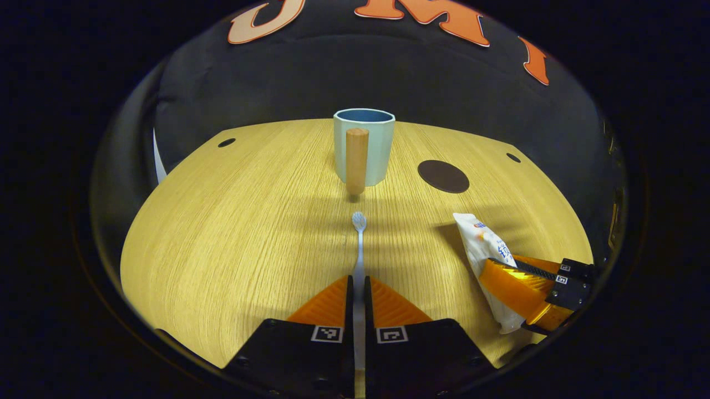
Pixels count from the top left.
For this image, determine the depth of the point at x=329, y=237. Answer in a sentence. I'd estimate 18.5 cm.
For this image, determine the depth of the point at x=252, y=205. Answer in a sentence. I'd estimate 21.7 cm.
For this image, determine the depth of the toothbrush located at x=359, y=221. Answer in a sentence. I'd estimate 19.7 cm.
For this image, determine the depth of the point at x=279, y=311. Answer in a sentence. I'd estimate 12.4 cm.
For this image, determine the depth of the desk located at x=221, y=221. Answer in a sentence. I'd estimate 19.4 cm.
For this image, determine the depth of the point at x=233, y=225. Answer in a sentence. I'd estimate 19.0 cm.
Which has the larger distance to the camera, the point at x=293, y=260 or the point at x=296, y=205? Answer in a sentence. The point at x=296, y=205 is further away.
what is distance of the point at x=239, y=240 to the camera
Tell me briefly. Close to 17.6 cm.
